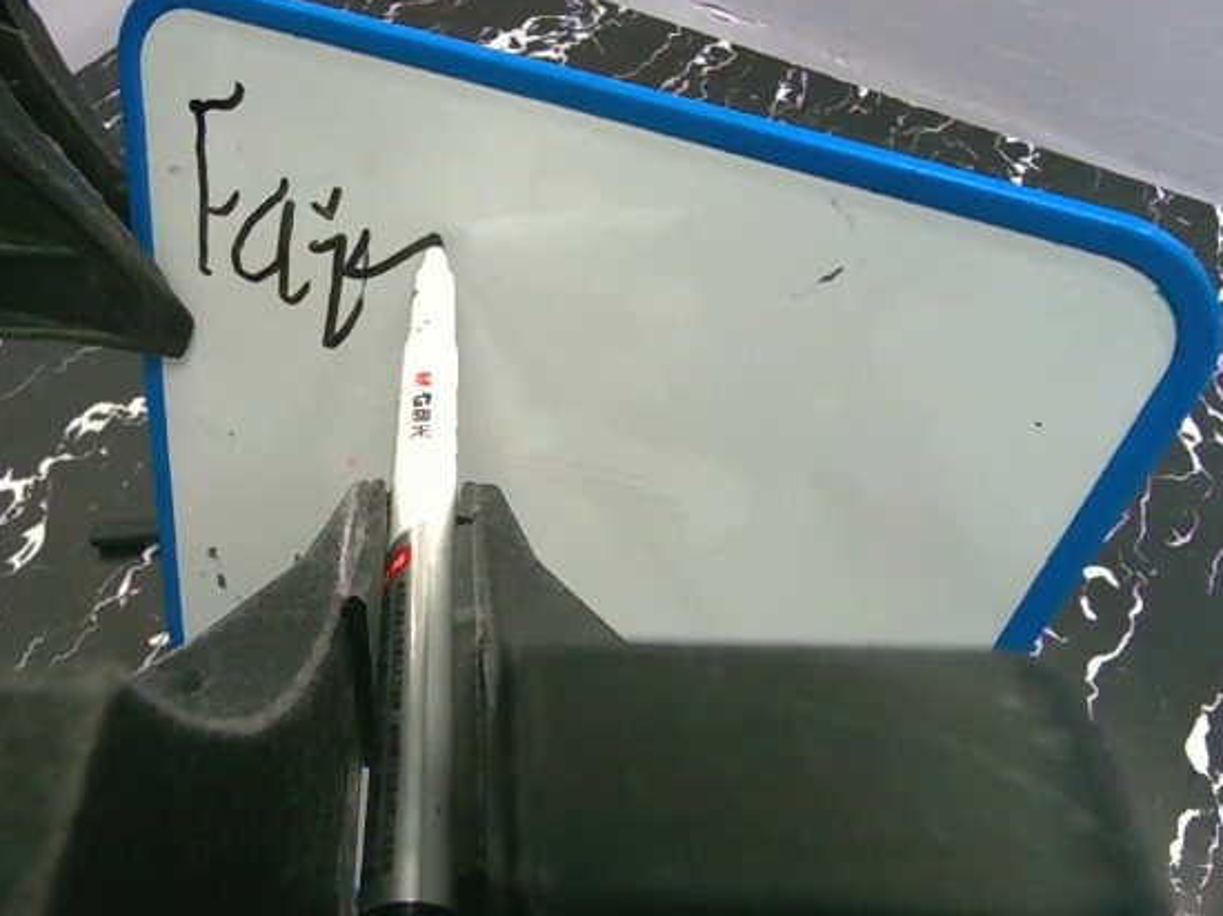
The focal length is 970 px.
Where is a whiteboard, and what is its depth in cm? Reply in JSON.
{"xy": [839, 359], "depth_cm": 17.3}
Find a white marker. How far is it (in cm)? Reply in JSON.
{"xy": [414, 594], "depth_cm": 11.3}
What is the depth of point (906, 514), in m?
0.183
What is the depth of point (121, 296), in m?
0.229
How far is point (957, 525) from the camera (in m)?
0.180
